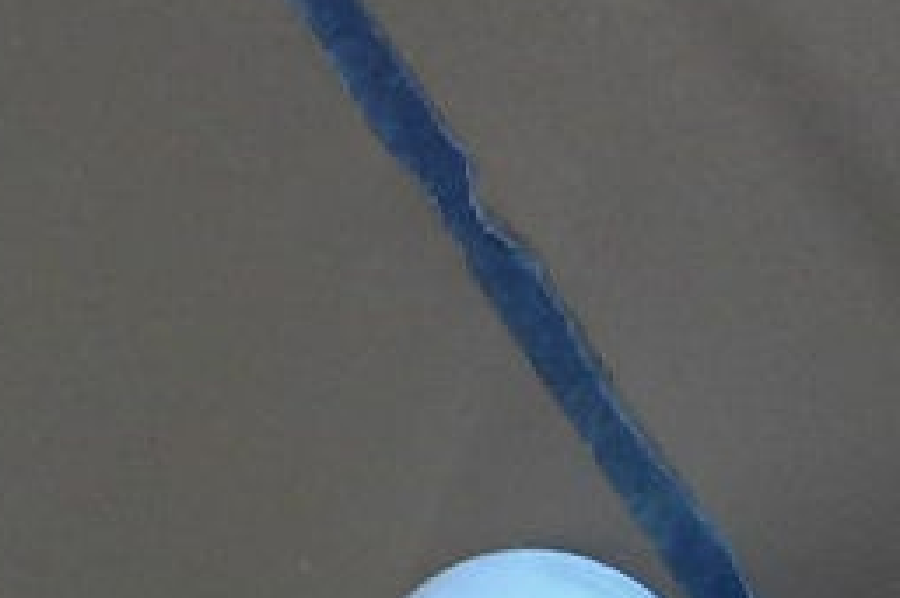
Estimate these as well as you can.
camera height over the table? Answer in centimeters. 25
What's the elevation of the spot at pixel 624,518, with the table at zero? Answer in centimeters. 0
